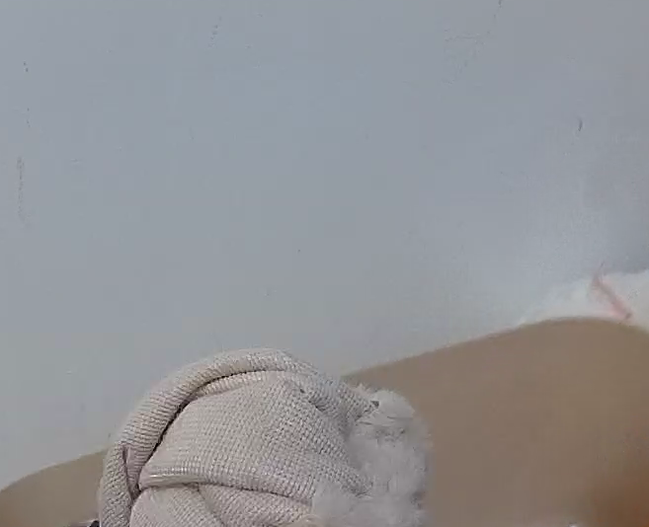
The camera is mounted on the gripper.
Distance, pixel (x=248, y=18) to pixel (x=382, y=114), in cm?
Roughly 9 centimeters.
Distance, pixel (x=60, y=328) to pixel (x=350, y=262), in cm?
Roughly 17 centimeters.
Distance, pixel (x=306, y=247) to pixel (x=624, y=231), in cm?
Roughly 23 centimeters.
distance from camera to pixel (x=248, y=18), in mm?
Roughly 374 millimeters.
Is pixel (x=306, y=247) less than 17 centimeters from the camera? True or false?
False.
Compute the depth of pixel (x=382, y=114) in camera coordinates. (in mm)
Roughly 412 millimeters.
